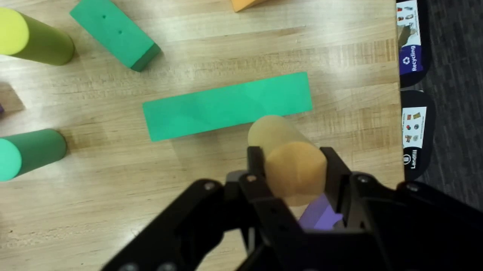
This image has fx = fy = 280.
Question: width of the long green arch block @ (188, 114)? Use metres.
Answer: 0.035 metres

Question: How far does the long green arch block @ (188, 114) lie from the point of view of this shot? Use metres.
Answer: 0.247 metres

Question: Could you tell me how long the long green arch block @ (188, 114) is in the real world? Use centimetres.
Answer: 15.0 centimetres

